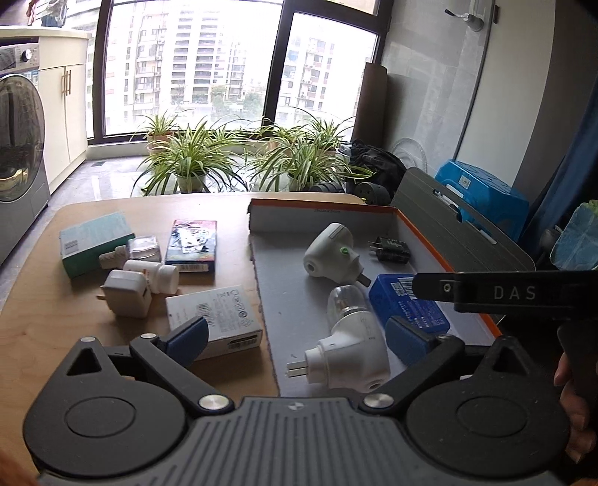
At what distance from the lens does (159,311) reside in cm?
24.6

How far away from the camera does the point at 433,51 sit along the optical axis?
44.23 inches

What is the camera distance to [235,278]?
30.3 cm

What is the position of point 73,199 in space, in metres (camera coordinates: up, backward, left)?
(0.277, -1.030, 1.115)

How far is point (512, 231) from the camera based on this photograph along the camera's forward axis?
0.749 m

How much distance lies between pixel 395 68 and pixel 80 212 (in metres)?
1.902

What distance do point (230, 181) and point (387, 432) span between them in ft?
3.903

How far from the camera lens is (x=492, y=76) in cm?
81.9

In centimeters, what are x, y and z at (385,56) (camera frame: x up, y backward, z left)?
(139.9, -152.4, -61.8)

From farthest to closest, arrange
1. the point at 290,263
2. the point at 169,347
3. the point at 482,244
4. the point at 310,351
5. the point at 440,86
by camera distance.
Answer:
1. the point at 440,86
2. the point at 482,244
3. the point at 290,263
4. the point at 310,351
5. the point at 169,347

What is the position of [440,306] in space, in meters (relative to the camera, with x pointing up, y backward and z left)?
(-0.064, -0.315, -0.180)

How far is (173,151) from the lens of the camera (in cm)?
108.8

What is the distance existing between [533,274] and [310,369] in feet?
0.527

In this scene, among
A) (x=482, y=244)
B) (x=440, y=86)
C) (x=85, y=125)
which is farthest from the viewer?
(x=85, y=125)

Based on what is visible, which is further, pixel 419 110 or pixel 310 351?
pixel 419 110

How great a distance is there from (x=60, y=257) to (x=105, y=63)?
1766 mm

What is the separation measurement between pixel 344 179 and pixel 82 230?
127.4cm

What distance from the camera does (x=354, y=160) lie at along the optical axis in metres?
1.395

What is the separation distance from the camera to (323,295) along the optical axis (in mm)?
301

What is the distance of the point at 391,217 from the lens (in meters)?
0.413

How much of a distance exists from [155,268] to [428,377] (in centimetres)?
25.5

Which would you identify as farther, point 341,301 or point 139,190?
point 139,190
